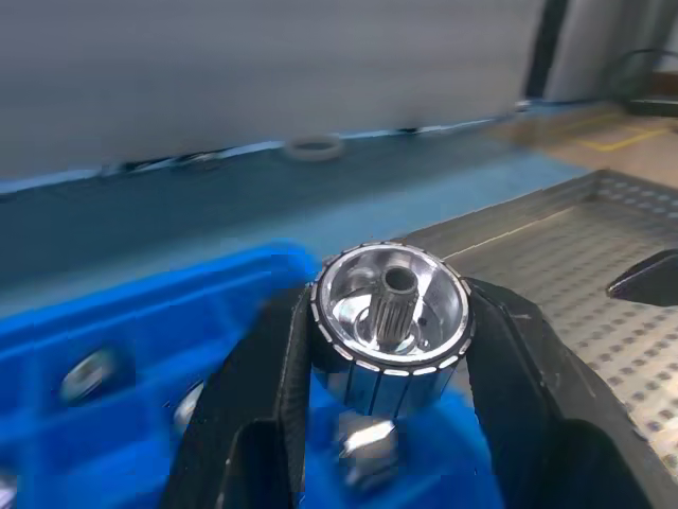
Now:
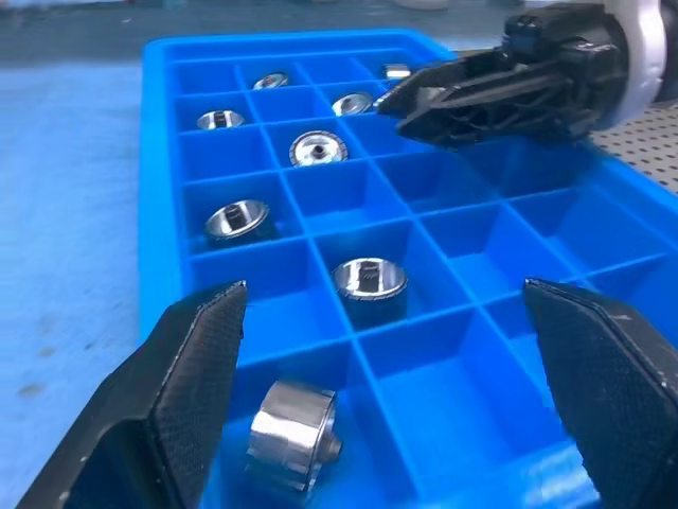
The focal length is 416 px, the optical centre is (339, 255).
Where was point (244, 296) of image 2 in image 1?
on the gripper
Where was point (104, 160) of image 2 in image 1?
out of view
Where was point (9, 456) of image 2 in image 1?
out of view
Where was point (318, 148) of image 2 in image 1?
out of view
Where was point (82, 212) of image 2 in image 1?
out of view
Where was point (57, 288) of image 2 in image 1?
out of view
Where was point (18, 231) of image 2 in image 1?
out of view
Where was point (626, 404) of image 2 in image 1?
on the gripper
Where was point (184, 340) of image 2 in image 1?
on the gripper
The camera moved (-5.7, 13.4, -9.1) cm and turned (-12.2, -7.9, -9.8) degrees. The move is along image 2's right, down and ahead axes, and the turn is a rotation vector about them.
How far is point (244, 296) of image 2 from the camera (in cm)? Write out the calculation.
Match in image 1: it moves with the camera, so can't triangulate
Depth by eye ≈ 10.1 cm
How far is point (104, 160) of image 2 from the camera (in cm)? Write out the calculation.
Match in image 1: out of view, so can't triangulate
Depth by eye ≈ 29.8 cm
